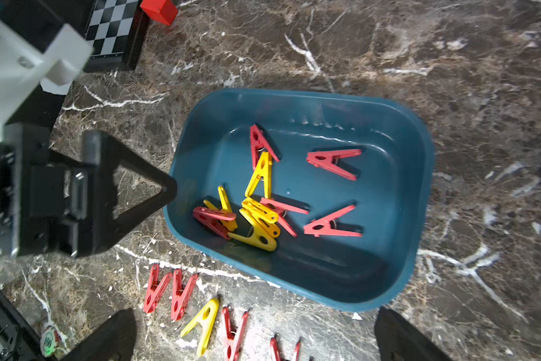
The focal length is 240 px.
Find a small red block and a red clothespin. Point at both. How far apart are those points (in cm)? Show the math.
Small red block: pixel (157, 5), depth ≈ 41.2 cm
Red clothespin: pixel (325, 159), depth ≈ 26.5 cm
Difference in the image plane ≈ 35.3 cm
Depth difference = 41.2 − 26.5 = 14.7 cm
Total distance = √(difference in the image plane² + depth difference²) = √(35.3² + 14.7²) = 38.2 cm
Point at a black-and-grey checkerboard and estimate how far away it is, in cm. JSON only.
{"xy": [119, 0], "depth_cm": 45.9}
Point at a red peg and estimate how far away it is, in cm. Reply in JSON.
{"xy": [155, 288], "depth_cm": 32.5}
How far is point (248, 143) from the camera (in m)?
0.317
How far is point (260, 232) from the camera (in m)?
0.277
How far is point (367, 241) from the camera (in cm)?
24.3
